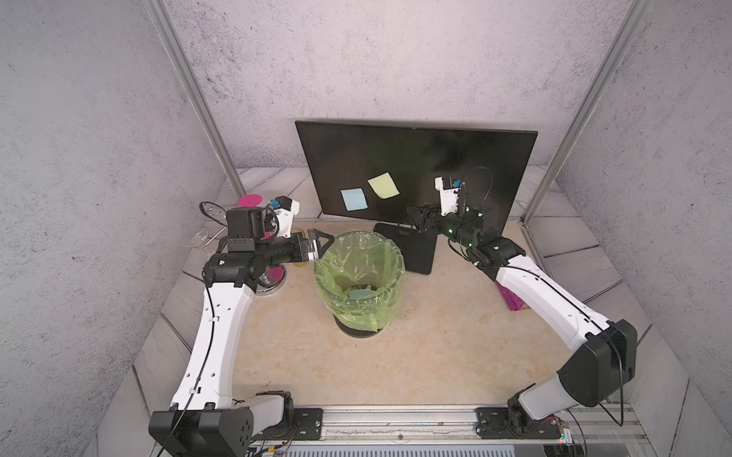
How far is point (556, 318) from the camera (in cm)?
47.4
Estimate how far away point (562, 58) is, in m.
0.81
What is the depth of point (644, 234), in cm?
72.6
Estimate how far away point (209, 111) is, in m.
0.91
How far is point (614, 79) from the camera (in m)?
0.81
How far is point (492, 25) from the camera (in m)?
0.76
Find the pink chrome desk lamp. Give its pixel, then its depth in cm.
(276, 275), 105.5 cm
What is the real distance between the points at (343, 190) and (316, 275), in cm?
32.3
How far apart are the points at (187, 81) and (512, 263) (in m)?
0.98
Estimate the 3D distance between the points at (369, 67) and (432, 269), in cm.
69.1
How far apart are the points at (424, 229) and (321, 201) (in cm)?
44.5
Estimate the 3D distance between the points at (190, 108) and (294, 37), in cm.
38.5
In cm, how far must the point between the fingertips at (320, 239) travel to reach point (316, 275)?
9.7
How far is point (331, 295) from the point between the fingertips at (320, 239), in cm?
13.9
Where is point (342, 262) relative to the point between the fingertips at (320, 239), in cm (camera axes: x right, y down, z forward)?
4.3, 6.7, 12.4
